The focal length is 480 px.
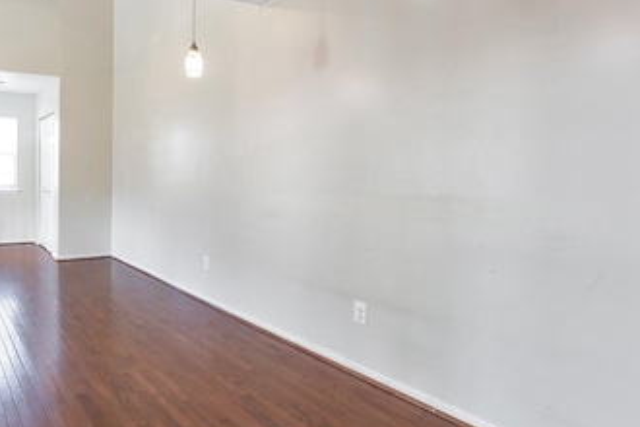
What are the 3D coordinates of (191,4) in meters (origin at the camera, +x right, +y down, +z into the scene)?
(-1.31, -2.11, 4.52)

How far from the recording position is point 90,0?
594cm

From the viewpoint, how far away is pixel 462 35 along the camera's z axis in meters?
2.56

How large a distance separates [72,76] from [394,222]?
5.15 m

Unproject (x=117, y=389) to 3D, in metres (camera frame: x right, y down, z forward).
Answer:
(-1.16, 0.99, 2.60)

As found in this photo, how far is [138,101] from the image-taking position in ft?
18.3

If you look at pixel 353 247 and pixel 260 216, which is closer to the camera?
pixel 353 247

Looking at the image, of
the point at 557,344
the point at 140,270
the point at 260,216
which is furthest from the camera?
the point at 140,270

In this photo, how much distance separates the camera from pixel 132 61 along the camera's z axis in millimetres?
5644

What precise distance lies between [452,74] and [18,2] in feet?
18.8

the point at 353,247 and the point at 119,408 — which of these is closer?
the point at 119,408

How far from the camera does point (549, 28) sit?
7.53 ft

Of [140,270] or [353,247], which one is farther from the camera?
[140,270]

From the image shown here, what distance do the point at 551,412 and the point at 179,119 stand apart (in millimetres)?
3866

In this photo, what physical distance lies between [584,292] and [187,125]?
3.58 metres

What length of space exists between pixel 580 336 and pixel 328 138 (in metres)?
1.69

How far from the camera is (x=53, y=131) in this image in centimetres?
616

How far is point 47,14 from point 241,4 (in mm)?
3563

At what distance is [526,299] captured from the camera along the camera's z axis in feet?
8.04

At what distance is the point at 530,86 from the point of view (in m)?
2.37

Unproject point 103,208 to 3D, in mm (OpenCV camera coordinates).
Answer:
(-3096, -69, 6308)

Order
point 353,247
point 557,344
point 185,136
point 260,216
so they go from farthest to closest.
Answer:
point 185,136, point 260,216, point 353,247, point 557,344

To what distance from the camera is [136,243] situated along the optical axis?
5762 millimetres
